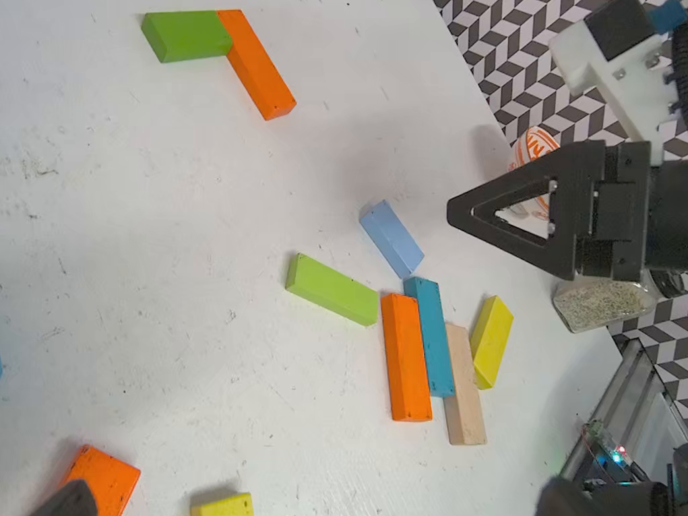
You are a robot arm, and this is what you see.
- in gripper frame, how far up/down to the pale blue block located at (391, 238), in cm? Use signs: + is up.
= -9.1
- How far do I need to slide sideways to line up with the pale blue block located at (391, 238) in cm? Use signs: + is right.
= 8.2
